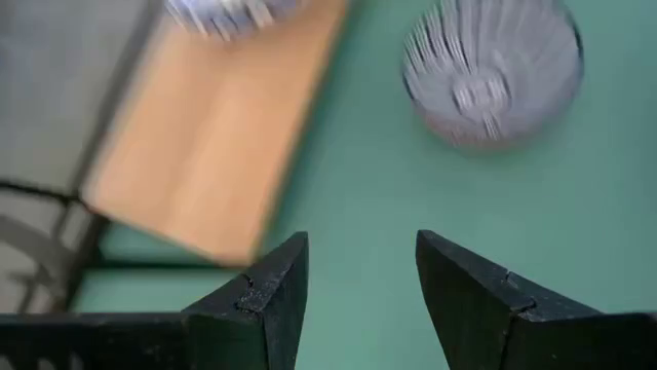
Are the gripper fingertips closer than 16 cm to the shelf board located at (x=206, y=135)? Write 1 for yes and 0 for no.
0
